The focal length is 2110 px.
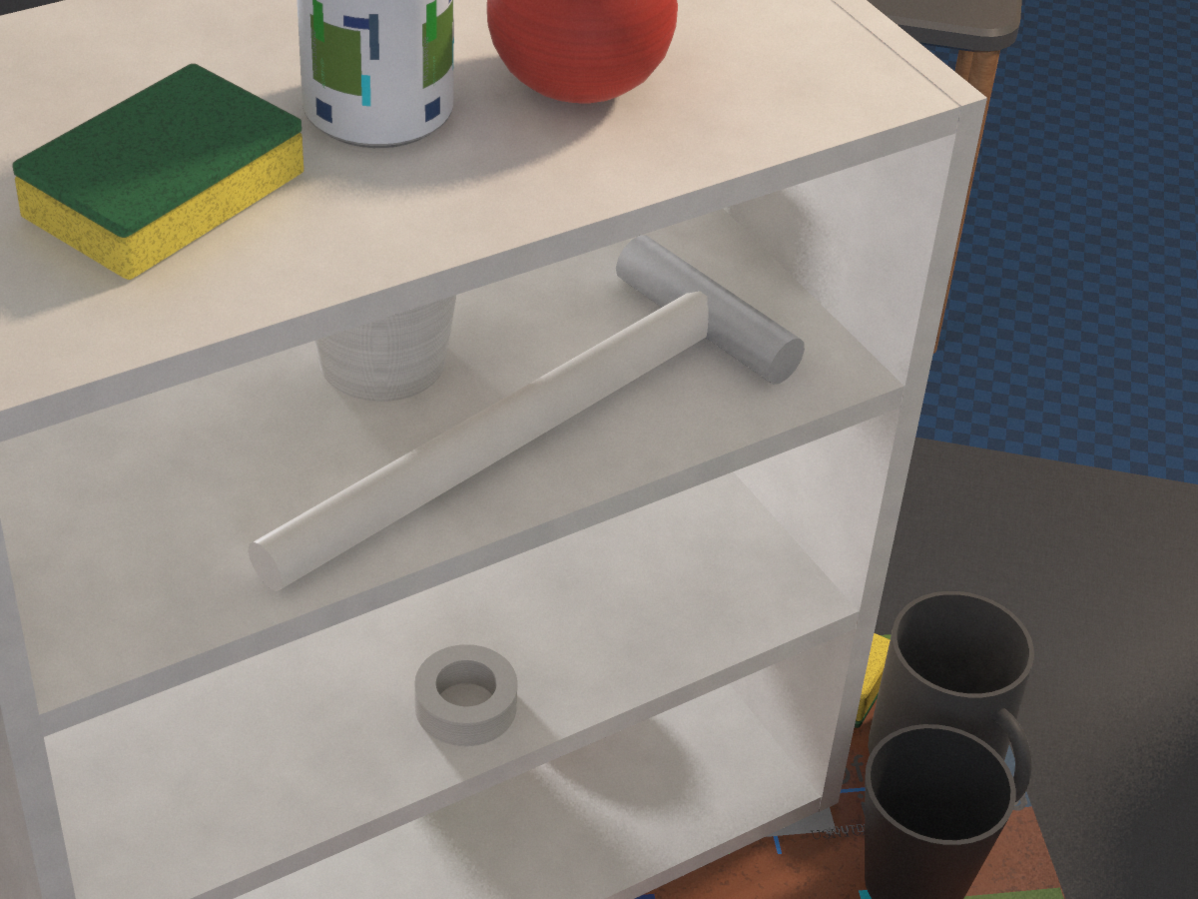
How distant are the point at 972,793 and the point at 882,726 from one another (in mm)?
84

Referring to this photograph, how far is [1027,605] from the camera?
1449mm

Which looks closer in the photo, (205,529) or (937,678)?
(205,529)

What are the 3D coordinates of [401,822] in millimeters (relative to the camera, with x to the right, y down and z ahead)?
(-101, 191, 1077)

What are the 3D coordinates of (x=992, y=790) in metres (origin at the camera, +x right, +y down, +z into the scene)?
(0.231, 0.200, 1.232)

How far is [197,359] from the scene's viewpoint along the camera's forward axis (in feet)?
2.651

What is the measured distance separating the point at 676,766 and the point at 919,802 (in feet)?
0.497

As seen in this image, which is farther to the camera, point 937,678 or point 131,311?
point 937,678

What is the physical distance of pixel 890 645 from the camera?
128.6 cm

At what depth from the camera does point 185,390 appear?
103.9 cm

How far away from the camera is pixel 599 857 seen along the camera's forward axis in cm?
125.8

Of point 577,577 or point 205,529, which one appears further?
point 577,577

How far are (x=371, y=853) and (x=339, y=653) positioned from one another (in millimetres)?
170

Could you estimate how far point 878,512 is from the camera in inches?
44.58

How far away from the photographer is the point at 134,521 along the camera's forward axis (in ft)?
3.185

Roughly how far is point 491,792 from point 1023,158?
184.7 cm

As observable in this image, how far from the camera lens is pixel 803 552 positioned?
121.6cm
